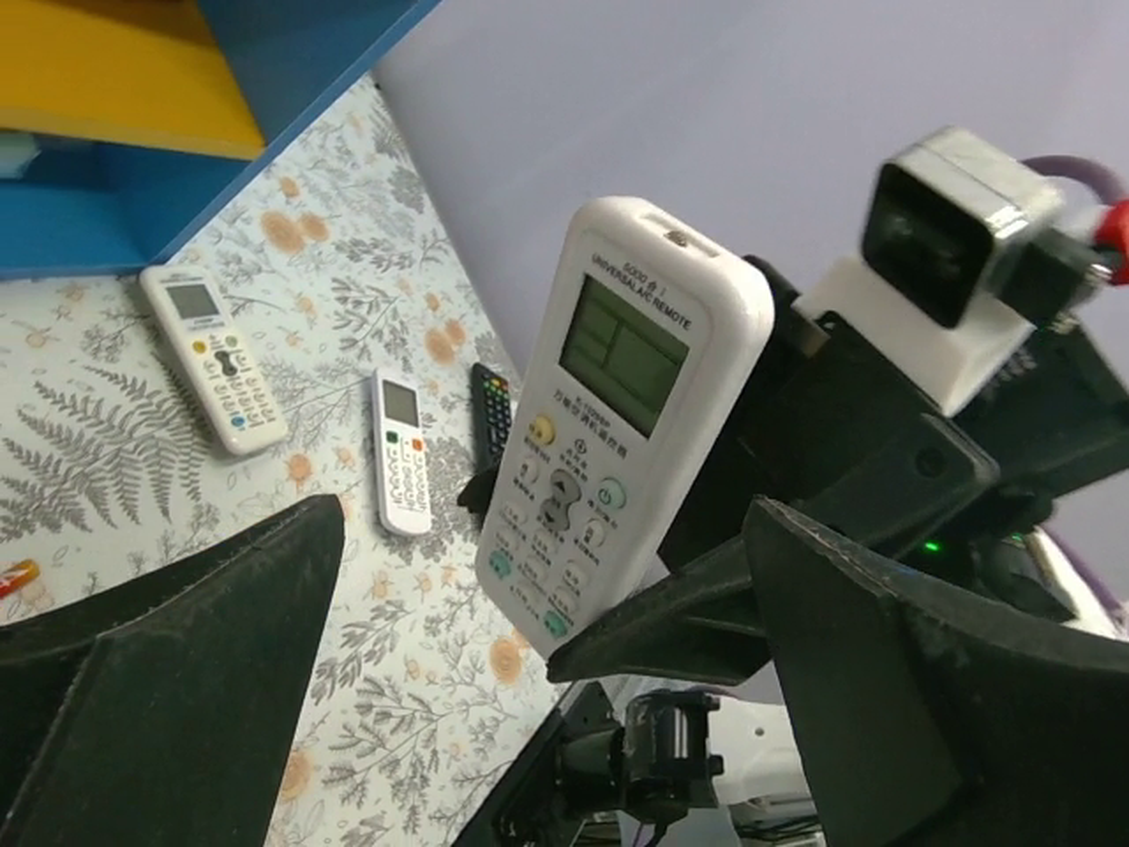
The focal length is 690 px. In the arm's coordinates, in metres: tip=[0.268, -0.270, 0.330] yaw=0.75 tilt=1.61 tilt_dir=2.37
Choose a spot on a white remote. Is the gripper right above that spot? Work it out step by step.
White remote: at (657, 327)
Going straight down, the gripper lands: left of the picture
Gap right in the picture ≈ -0.012 m, ignoring height (the point only appears right of the landing spot because of the viewpoint)
Gap up in the picture ≈ 0.022 m
Picture right, in the arm's axes = (cos(yaw), sin(yaw)) = (cos(0.75), sin(0.75)) = (0.732, 0.682)
Picture up, in the arm's axes = (-sin(yaw), cos(yaw)) = (-0.682, 0.732)
Move = gap right × picture right + gap up × picture up = -0.012 × (0.732, 0.682) + 0.022 × (-0.682, 0.732) = (-0.024, 0.008) m
Target = tip + move = (0.268, -0.270) + (-0.024, 0.008) = (0.244, -0.262) m
Distance to move = √((-0.024)² + 0.008²) = 0.025 m
Lined up (within 0.02 m)? 0.025 ≥ 0.02, so no
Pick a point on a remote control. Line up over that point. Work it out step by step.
Remote control: at (401, 454)
Going straight down, the gripper lands: left of the picture
Gap right in the picture ≈ 0.162 m
Gap up in the picture ≈ 0.274 m
Picture right, in the arm's axes = (cos(yaw), sin(yaw)) = (cos(0.75), sin(0.75)) = (0.732, 0.682)
Picture up, in the arm's axes = (-sin(yaw), cos(yaw)) = (-0.682, 0.732)
Move = gap right × picture right + gap up × picture up = 0.162 × (0.732, 0.682) + 0.274 × (-0.682, 0.732) = (-0.068, 0.311) m
Target = tip + move = (0.268, -0.270) + (-0.068, 0.311) = (0.200, 0.041) m
Distance to move = √((-0.068)² + 0.311²) = 0.318 m
Lined up before moving (within 0.02 m)? 0.318 ≥ 0.02, so no
